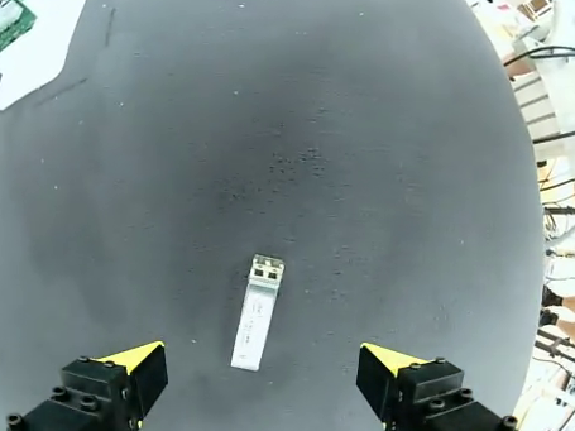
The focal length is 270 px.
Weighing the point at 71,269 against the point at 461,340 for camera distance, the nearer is the point at 71,269.
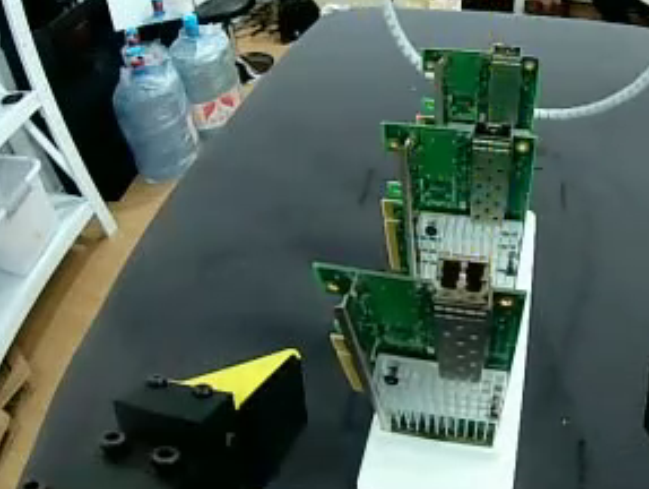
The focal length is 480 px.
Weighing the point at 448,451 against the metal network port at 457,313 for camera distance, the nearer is the metal network port at 457,313.
